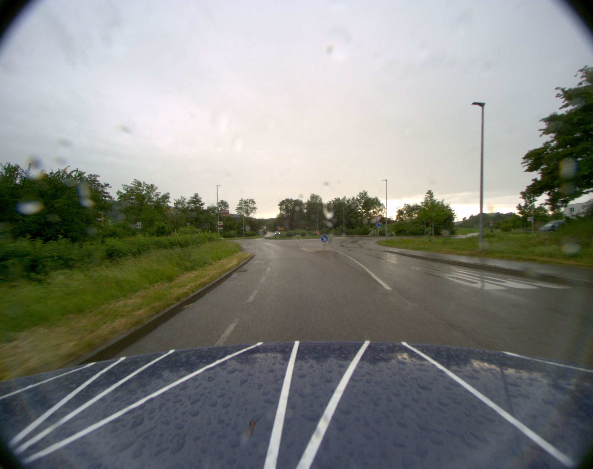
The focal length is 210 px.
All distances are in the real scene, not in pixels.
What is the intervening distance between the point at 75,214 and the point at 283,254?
16420 millimetres

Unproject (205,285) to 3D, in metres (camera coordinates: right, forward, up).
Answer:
(-2.84, 6.40, -1.51)

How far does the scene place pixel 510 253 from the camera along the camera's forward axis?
10.1 metres

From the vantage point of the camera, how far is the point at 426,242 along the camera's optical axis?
21.6 m

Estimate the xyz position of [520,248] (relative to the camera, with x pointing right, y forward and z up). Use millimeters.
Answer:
(10740, 10019, -561)

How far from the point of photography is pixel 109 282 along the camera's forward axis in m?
5.03

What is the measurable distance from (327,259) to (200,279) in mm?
7104

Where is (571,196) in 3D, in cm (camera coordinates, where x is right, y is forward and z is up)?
(1563, 1189, 230)

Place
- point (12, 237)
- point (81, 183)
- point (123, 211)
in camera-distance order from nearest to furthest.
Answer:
1. point (12, 237)
2. point (81, 183)
3. point (123, 211)

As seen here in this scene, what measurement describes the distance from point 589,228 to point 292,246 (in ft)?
65.5

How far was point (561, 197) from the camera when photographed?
1323 centimetres

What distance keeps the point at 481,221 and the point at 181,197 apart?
7001 centimetres

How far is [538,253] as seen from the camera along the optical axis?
29.4ft

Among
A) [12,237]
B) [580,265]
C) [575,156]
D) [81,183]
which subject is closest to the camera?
[580,265]

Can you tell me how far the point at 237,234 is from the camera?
67.8m

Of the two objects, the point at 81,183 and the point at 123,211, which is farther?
the point at 123,211

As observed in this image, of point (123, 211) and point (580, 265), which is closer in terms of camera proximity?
point (580, 265)

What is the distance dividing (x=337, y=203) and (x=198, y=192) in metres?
49.0

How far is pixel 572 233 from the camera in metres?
10.5

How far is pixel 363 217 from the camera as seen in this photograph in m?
57.2

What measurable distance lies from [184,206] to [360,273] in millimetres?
66503

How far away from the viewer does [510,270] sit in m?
7.22
